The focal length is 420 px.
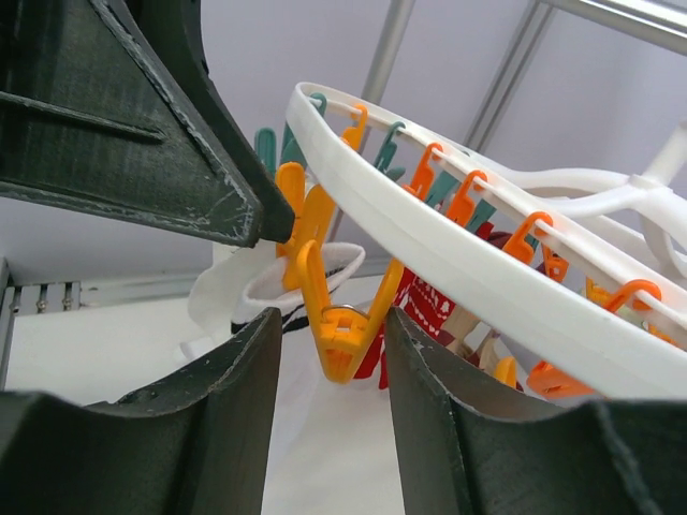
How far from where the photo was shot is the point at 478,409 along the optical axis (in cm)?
6.7

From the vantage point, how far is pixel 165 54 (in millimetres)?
156

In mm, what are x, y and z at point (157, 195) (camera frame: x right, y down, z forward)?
(-50, -18, 112)

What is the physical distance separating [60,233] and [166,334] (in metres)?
0.213

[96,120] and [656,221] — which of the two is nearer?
[96,120]

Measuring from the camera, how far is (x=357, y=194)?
13.3 centimetres

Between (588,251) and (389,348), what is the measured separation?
105mm

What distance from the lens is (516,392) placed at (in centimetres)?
8.1

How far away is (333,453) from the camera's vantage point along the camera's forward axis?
0.509 meters

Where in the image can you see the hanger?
[451,252]

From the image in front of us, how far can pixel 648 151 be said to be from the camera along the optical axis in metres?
0.502

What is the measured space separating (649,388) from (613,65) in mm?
590

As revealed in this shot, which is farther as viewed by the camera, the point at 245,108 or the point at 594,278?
the point at 245,108

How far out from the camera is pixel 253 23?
0.499 metres

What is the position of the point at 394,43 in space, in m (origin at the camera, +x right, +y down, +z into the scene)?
(0.040, -0.169, 0.325)

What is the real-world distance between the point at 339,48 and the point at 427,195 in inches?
13.85

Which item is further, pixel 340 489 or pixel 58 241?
pixel 58 241

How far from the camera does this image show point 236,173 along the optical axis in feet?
0.376
